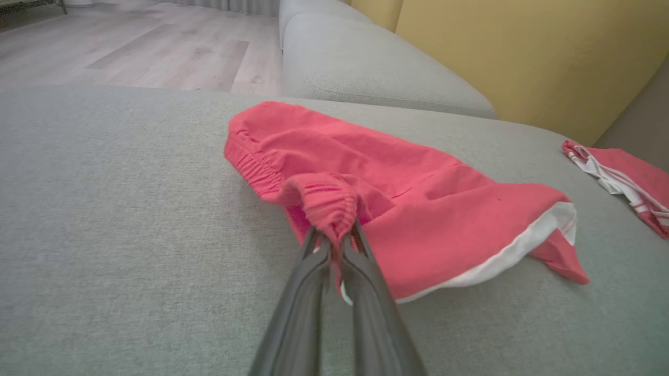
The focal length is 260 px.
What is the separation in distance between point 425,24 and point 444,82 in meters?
0.64

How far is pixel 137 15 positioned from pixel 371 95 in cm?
271.6

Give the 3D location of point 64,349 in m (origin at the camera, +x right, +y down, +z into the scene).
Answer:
(-0.141, 0.078, 0.124)

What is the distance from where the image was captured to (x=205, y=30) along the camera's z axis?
6.787ft

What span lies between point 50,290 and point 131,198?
0.249ft

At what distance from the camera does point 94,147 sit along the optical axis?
8.98 inches

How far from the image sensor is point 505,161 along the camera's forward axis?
0.34m

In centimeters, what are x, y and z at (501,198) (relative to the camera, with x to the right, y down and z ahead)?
(13.9, 0.0, 21.0)

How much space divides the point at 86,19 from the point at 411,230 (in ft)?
9.56

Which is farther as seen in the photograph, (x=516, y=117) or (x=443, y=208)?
(x=516, y=117)

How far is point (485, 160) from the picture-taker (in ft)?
1.07

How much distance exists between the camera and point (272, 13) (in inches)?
116.71

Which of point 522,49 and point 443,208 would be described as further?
point 522,49

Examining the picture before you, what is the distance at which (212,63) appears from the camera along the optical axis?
4.928ft

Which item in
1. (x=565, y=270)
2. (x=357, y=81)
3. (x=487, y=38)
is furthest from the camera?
(x=487, y=38)

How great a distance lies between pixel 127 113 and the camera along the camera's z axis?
0.923ft

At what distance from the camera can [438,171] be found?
0.736 ft

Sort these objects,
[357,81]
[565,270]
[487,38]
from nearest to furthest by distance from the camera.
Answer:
[565,270] < [357,81] < [487,38]

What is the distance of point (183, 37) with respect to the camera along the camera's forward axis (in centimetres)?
181.0

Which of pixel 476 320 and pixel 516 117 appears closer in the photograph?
pixel 476 320

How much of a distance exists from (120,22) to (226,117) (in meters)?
2.54

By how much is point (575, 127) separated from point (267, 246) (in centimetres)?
88.0

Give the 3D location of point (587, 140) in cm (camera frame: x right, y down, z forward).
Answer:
(73.3, -17.1, 70.8)
